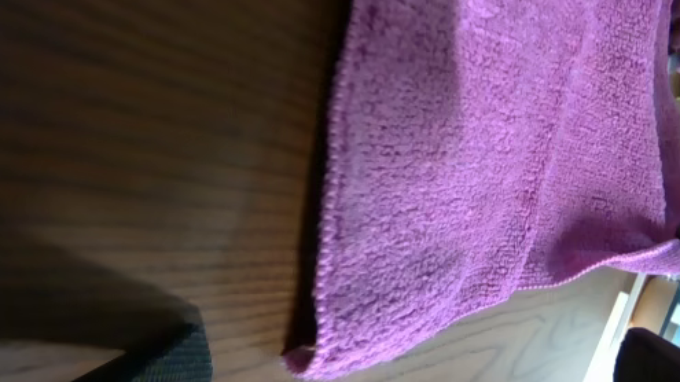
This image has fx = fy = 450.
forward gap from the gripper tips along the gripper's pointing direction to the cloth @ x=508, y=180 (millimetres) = 103
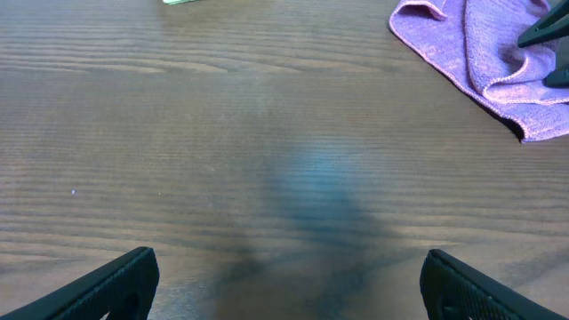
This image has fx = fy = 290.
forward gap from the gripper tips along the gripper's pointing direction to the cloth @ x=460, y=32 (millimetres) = 286
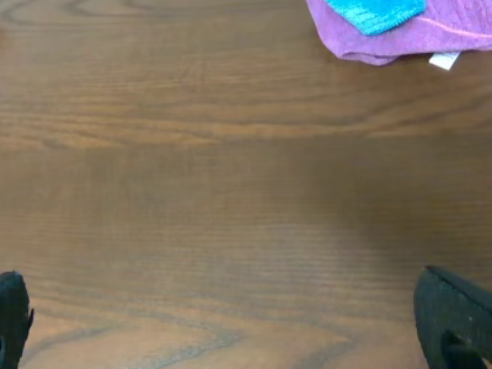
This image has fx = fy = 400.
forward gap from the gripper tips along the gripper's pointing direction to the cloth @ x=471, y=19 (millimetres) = 318
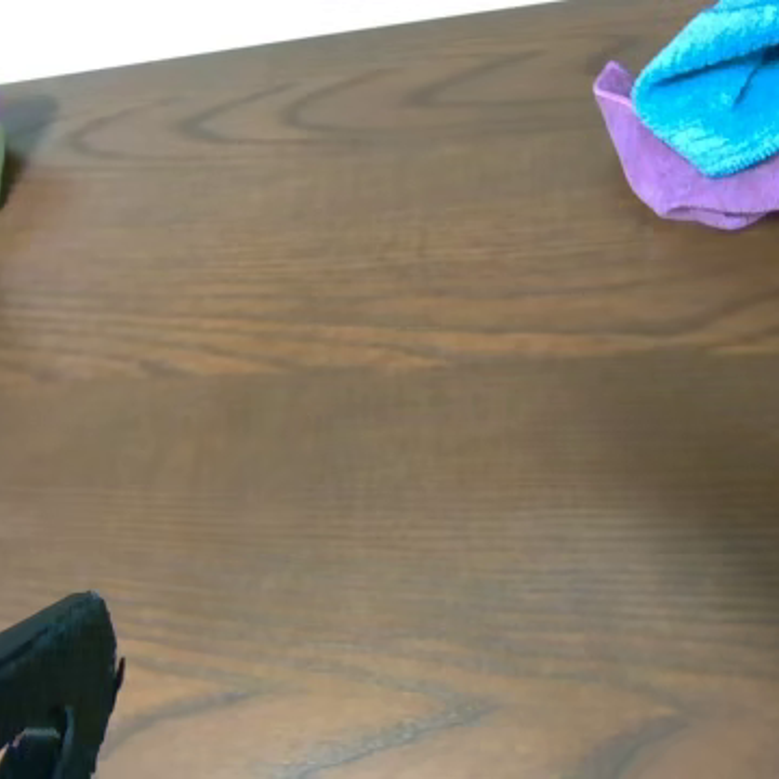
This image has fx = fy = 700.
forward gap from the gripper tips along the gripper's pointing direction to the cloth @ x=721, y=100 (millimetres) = 334
